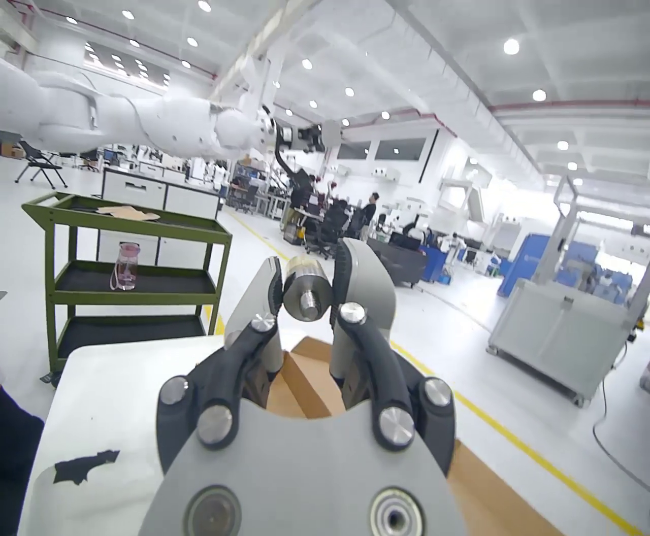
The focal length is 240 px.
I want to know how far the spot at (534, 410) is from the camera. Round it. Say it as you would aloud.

One hundred sixty-four centimetres

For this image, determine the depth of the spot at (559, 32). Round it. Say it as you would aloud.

Two hundred thirty-three centimetres

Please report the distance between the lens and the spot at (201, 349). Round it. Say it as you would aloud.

Sixty-two centimetres

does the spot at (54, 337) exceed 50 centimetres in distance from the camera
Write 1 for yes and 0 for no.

1

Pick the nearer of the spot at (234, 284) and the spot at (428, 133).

The spot at (234, 284)

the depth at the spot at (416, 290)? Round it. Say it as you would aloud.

Three hundred eighty-nine centimetres

